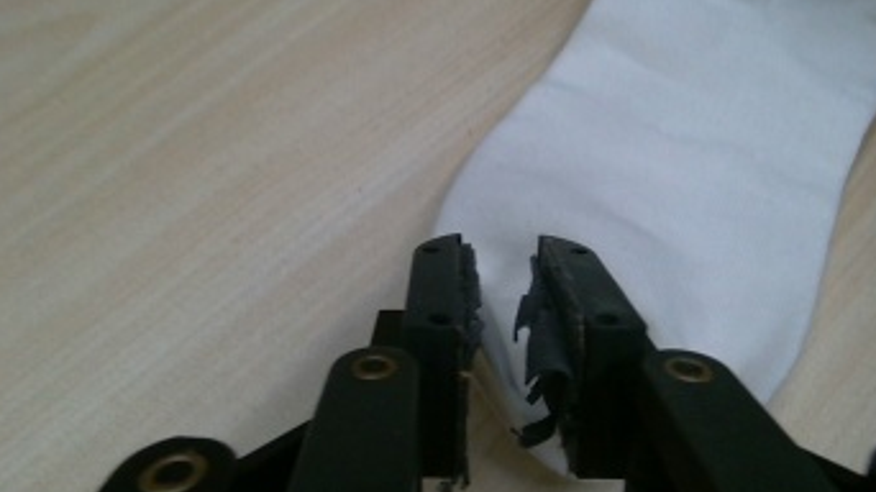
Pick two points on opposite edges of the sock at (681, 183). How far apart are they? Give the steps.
True size: about 8.4 cm
Endpoints: (512, 113), (829, 245)
Size in the image = sqrt((829 - 512)^2 + (245 - 113)^2) = 343 px
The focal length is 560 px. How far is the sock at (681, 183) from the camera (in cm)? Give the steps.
Depth = focal length * true size / size in the image = 560 * 8.4 / 343 = 13.7 cm
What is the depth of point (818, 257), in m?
0.131
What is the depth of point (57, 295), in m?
0.129
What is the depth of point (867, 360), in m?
0.133
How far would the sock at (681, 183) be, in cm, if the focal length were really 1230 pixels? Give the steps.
Depth = focal length * true size / size in the image = 1230 * 8.4 / 343 = 30.1 cm
